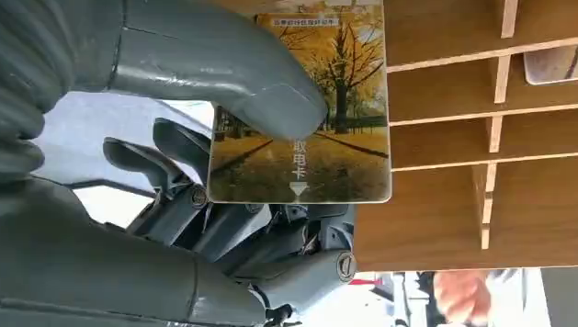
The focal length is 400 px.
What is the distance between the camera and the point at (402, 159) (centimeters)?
Looks like 18.9cm.
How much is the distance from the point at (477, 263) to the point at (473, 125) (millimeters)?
About 93mm.
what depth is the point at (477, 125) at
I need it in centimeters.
I'd say 18.2cm.
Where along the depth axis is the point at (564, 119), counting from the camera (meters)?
Looks like 0.167m.
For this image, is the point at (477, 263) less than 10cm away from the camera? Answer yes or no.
No
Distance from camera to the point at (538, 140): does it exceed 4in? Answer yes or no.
Yes
